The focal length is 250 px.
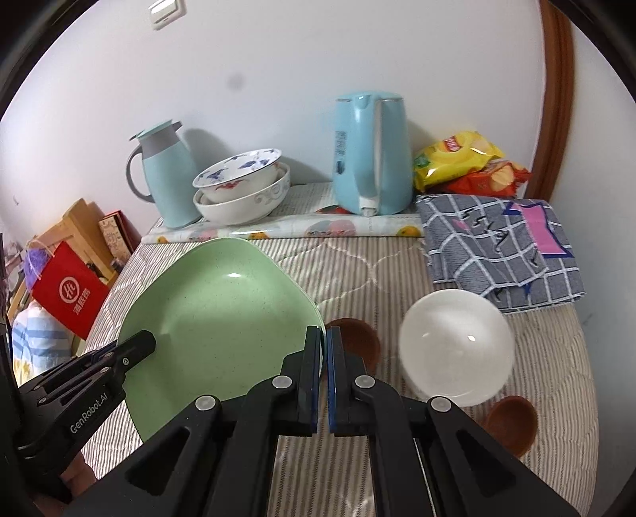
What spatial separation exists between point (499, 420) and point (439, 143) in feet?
1.492

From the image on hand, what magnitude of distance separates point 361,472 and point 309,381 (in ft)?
0.609

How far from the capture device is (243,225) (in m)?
0.417

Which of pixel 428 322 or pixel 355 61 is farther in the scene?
pixel 355 61

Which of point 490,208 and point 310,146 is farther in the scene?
point 310,146

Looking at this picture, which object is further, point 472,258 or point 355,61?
point 355,61

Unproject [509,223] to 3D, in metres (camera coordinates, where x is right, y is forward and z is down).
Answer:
(0.276, 0.280, -0.070)

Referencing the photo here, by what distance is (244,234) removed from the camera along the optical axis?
0.403m

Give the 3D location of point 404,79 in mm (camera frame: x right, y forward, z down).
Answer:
(152, 336, -359)

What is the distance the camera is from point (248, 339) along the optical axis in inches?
6.07

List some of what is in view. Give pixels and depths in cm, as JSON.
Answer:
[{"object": "folded checked cloth", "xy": [501, 247], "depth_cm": 27.8}, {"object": "white bowl", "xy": [457, 346], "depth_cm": 22.6}, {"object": "blue kettle", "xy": [374, 155], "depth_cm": 27.5}]

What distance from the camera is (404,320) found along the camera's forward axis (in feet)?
0.707

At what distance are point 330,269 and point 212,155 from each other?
40.9cm

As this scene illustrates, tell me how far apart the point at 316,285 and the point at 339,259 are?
5.4 cm

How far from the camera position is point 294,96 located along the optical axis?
15.32 inches

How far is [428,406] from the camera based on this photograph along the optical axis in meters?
0.063

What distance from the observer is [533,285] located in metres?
0.253

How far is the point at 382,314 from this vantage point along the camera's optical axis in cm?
29.0
